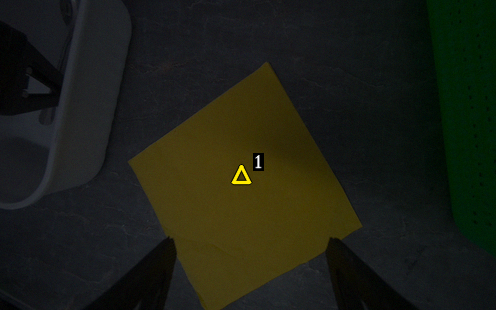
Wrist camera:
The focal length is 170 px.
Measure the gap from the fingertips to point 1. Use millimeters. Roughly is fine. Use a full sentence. From the end effector fingertips to point 1 it is 109 mm.
